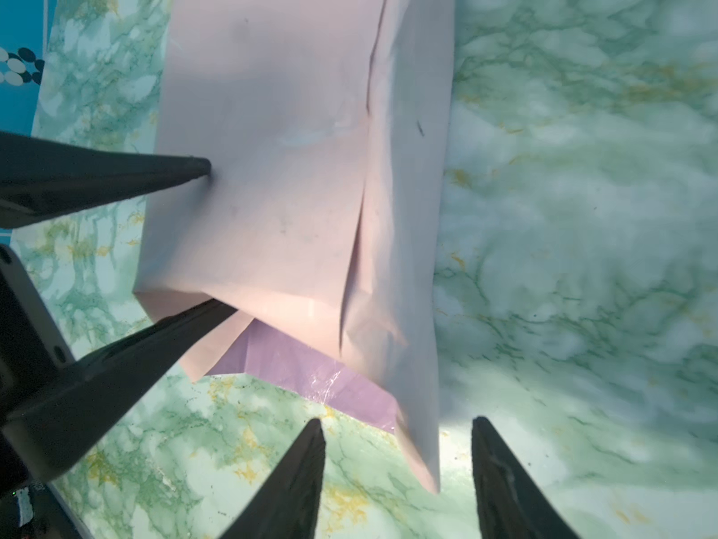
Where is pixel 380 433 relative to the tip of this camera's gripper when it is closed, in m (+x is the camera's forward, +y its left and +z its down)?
(0.078, -0.002, 0.039)

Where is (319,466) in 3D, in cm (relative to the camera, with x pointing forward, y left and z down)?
(9.5, 1.1, 5.6)

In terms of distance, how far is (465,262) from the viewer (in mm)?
151

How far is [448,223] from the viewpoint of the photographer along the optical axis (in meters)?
0.157

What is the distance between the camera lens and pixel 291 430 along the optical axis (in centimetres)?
20.6

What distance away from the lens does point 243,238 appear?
4.61 inches

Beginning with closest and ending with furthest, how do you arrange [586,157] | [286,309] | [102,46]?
[286,309] < [586,157] < [102,46]

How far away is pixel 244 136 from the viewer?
125mm

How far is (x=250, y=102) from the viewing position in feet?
0.409

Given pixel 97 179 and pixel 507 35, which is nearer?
pixel 97 179

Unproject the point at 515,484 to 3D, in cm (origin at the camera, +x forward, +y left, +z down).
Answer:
(6.2, -3.4, 4.4)

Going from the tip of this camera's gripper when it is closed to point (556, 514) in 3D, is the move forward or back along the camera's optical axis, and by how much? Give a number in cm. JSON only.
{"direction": "back", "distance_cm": 4.1}

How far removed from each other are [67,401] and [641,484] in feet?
0.664

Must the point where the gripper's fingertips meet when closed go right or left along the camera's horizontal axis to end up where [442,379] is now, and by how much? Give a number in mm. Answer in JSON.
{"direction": "right", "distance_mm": 33}

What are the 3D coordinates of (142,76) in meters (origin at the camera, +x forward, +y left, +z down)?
(0.333, 0.217, -0.185)

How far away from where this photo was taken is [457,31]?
15.9 centimetres

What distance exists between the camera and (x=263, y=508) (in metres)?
0.065

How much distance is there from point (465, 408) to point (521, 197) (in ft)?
0.337

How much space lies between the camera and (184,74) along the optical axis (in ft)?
0.494

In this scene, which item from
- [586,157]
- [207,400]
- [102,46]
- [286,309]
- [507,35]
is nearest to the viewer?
[286,309]

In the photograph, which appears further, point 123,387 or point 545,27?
point 545,27

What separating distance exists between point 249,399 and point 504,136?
0.229 m

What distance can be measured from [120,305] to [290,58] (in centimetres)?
31.4

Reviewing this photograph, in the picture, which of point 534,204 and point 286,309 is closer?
point 286,309

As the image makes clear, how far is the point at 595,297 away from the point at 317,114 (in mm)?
134

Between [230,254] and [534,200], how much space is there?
0.442ft

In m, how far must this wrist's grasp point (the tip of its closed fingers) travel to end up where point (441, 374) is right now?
0.069
